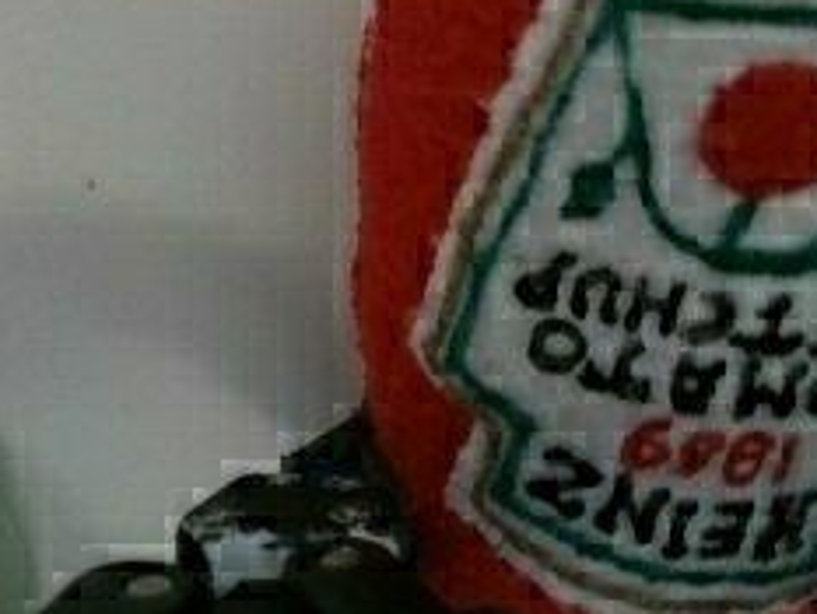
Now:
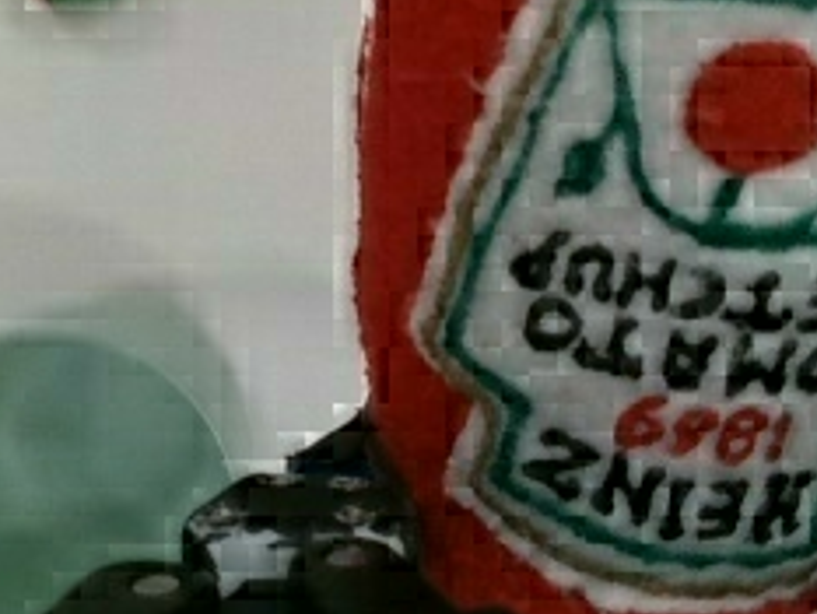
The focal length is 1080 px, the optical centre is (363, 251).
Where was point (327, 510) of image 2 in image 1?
on the gripper
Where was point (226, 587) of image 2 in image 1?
on the gripper
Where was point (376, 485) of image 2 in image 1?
on the gripper
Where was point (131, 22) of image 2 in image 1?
out of view
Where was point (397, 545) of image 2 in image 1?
on the gripper
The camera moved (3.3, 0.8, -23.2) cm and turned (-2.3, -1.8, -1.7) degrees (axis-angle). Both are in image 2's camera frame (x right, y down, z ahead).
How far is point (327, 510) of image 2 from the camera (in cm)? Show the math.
Match in image 1: it moves with the camera, so can't triangulate
Depth by eye ≈ 12.1 cm
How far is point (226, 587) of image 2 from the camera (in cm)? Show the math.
Match in image 1: it moves with the camera, so can't triangulate
Depth by eye ≈ 10.9 cm
